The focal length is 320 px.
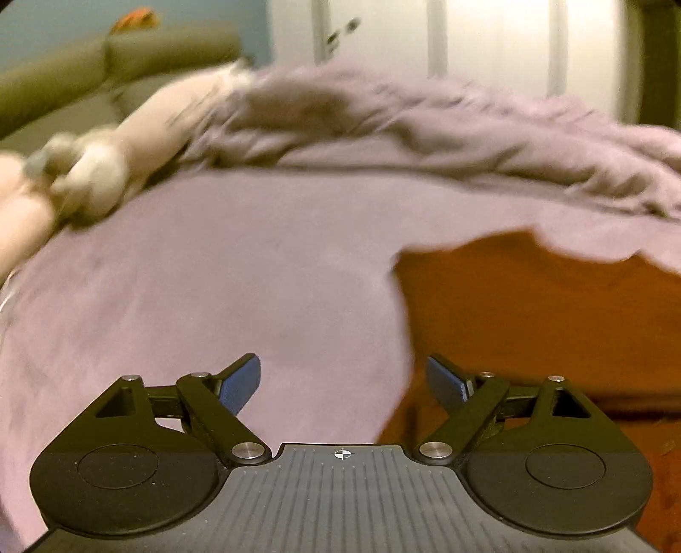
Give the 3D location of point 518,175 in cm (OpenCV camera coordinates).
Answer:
(31.1, -18.5, 47.7)

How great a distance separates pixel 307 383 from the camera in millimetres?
221

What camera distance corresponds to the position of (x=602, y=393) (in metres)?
0.165

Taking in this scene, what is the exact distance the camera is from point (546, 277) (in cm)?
28.4

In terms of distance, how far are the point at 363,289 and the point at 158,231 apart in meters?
0.342

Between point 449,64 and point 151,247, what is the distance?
2.103 m

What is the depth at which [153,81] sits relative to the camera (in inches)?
38.82

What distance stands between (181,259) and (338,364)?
0.251m

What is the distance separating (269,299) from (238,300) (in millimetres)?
32

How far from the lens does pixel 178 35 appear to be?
980mm

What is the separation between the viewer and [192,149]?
0.619 metres

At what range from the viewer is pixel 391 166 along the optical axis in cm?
53.2

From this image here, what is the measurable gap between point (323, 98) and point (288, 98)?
0.068 meters

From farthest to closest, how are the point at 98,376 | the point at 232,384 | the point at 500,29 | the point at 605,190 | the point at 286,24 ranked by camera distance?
the point at 286,24 → the point at 500,29 → the point at 605,190 → the point at 98,376 → the point at 232,384

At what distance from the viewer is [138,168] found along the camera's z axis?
557 mm

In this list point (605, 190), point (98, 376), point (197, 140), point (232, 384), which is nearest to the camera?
point (232, 384)

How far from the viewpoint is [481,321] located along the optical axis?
0.804 ft

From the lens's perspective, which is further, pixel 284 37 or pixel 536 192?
pixel 284 37

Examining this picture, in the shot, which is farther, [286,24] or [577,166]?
[286,24]

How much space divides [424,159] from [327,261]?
1.001ft

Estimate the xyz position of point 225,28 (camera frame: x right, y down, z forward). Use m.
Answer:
(-0.631, -1.374, 1.237)

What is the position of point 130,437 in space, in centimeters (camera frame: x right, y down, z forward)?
(-5.0, 3.7, 5.6)

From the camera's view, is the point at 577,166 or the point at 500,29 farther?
the point at 500,29
